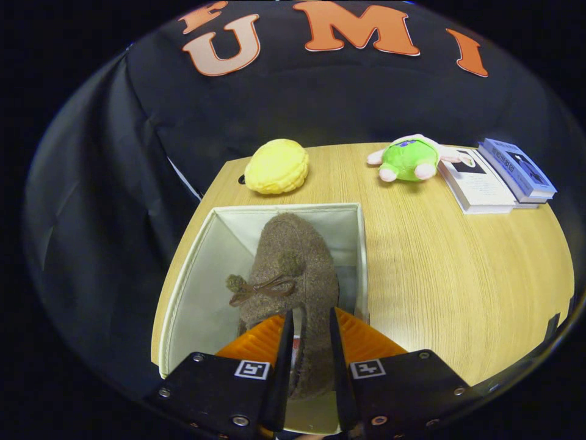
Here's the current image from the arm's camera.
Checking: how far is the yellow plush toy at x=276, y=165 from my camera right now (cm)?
Around 43.0 centimetres.
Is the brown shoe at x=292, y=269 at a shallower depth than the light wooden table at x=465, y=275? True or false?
True
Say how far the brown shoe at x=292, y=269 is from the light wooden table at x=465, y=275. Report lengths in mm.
It's about 322 millimetres.
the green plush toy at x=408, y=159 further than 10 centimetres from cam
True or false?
True
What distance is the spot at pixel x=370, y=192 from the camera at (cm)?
43.8 centimetres or so.
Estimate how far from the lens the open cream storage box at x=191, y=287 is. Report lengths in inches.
Roughly 8.2 inches.
